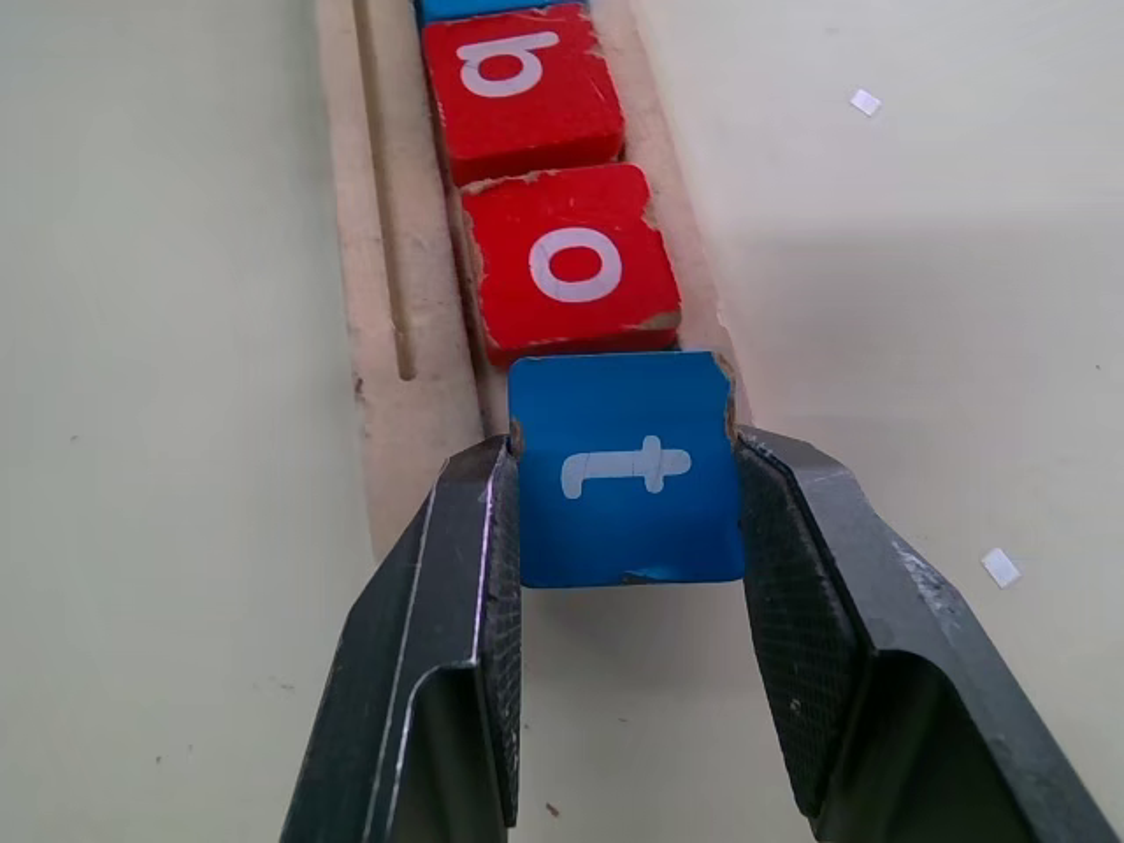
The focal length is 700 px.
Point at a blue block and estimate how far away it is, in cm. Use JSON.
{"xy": [629, 499], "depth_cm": 9.3}
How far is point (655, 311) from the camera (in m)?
0.109
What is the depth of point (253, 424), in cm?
10.9
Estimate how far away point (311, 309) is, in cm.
11.8
